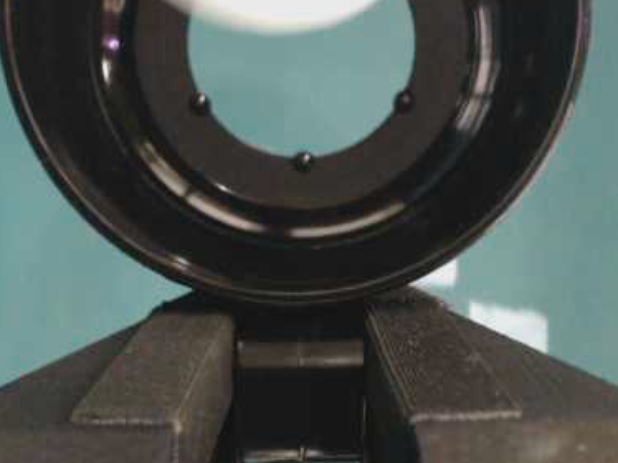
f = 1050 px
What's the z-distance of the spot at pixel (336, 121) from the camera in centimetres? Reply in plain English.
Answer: Judging by eye, the spot at pixel (336, 121) is 25 centimeters from the camera.
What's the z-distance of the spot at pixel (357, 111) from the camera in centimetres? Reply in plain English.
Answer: Judging by eye, the spot at pixel (357, 111) is 25 centimeters from the camera.
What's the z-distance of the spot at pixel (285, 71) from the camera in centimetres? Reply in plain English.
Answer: Judging by eye, the spot at pixel (285, 71) is 25 centimeters from the camera.
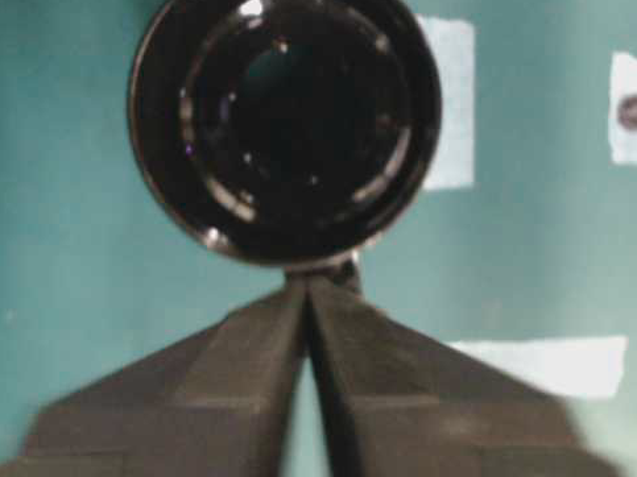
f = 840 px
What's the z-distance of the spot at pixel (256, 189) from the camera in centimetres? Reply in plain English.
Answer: Judging by eye, the spot at pixel (256, 189) is 25 centimeters from the camera.
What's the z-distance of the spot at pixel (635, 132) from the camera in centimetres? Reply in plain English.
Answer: Judging by eye, the spot at pixel (635, 132) is 25 centimeters from the camera.
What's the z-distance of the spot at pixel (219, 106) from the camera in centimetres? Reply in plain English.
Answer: Judging by eye, the spot at pixel (219, 106) is 24 centimeters from the camera.
